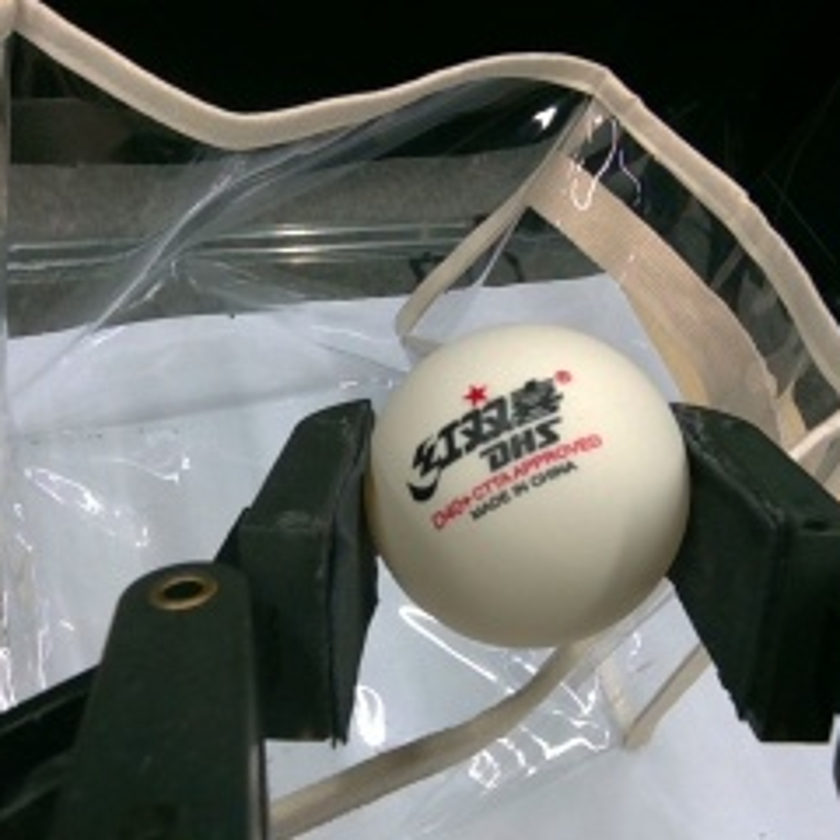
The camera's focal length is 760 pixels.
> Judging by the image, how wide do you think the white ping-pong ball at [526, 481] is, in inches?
It's about 1.5 inches across.
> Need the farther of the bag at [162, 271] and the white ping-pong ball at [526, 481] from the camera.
It's the bag.
